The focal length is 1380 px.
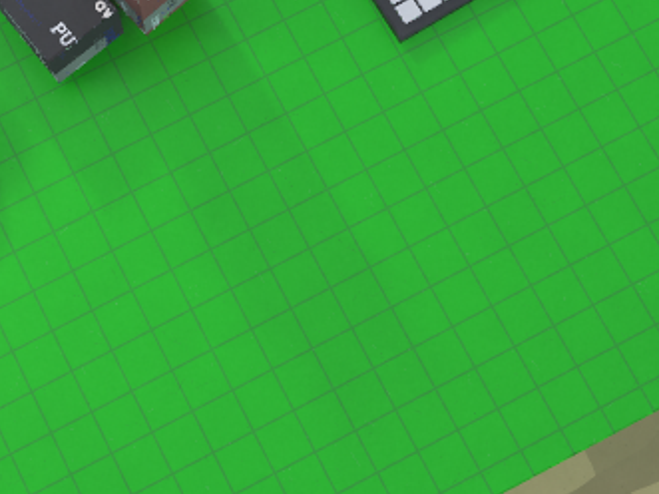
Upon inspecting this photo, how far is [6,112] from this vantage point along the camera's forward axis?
1.10 meters

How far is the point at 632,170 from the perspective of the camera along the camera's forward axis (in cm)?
113.6

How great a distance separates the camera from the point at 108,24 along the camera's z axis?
3.509 feet

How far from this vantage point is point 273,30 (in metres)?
1.13

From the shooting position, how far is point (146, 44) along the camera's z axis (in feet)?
3.67
